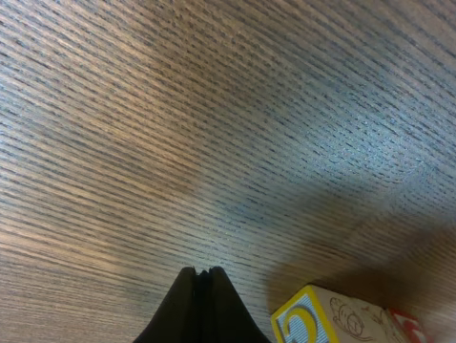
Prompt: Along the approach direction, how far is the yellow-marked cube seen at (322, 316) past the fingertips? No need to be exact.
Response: Approx. 2 centimetres

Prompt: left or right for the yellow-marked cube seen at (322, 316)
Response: Right

